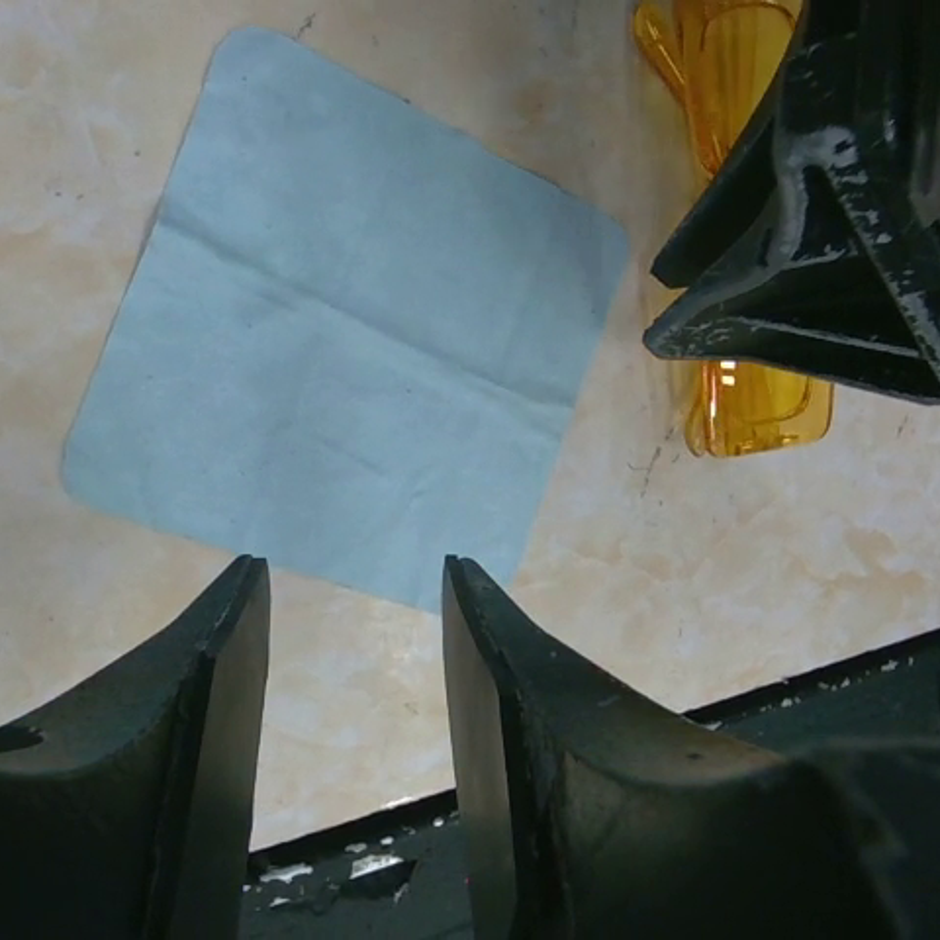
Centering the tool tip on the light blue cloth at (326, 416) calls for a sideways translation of 0.3 inches to the left.
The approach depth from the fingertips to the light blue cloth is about 3.4 inches.
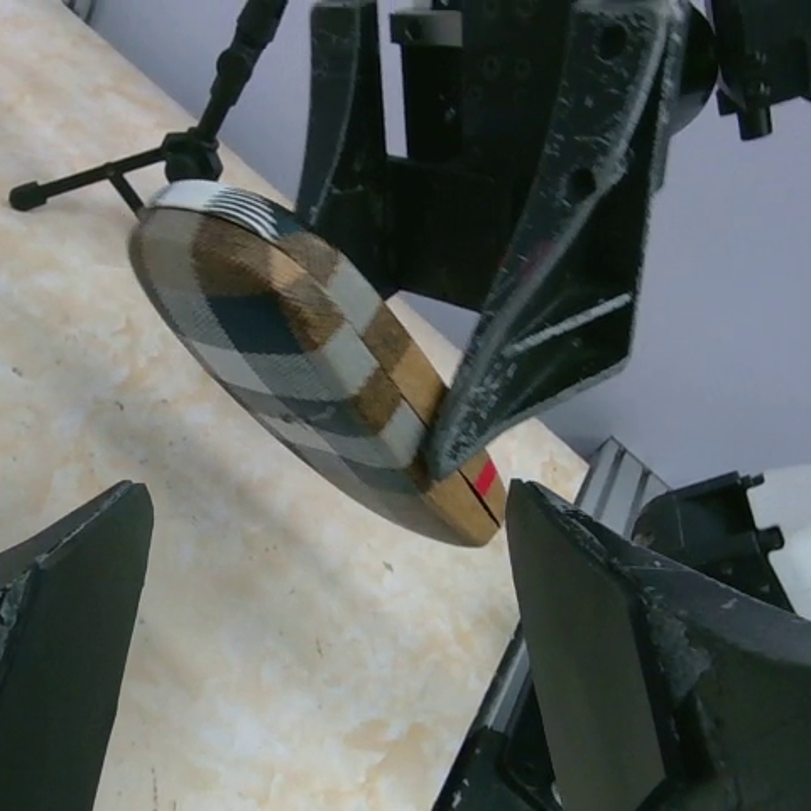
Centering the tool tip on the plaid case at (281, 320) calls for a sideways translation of 0.4 inches to the left.
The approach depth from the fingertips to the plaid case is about 1.1 inches.
